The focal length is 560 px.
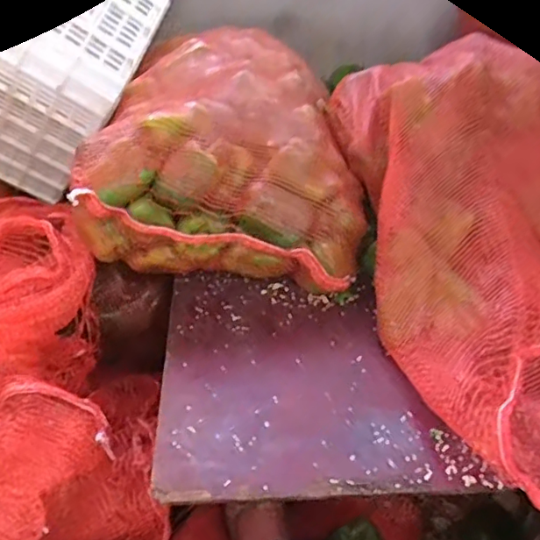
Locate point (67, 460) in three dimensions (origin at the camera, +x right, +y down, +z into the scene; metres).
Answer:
(-0.263, 0.248, 0.723)

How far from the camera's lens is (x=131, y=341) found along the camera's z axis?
102.5cm

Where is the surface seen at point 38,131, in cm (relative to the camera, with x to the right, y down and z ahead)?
(-47.6, -28.6, 114.3)

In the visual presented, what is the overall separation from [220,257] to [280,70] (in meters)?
0.414

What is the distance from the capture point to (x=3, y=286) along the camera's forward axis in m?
0.853

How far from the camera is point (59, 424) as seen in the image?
2.440ft

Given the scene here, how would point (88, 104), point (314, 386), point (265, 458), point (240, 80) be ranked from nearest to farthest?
point (265, 458) < point (314, 386) < point (240, 80) < point (88, 104)

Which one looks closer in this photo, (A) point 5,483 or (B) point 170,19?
(A) point 5,483

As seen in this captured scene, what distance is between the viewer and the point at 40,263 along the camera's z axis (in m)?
0.918

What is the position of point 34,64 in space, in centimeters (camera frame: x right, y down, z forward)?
(-41.8, -36.5, 98.7)

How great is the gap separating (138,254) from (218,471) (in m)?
0.379

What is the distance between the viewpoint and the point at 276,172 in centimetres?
83.3

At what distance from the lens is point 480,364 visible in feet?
2.197

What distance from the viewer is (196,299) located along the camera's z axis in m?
0.874

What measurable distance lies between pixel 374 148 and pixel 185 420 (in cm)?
52.0

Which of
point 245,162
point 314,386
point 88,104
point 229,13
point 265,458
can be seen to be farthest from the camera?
point 229,13

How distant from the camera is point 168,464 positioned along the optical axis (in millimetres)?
614

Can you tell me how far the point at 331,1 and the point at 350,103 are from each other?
59.7 cm

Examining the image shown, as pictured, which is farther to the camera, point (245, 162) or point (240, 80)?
point (240, 80)

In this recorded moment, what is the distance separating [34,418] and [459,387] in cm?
54.7

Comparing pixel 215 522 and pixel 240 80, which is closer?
pixel 215 522

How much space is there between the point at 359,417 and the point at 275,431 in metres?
0.108

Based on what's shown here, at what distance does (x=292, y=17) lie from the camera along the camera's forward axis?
153.9 centimetres
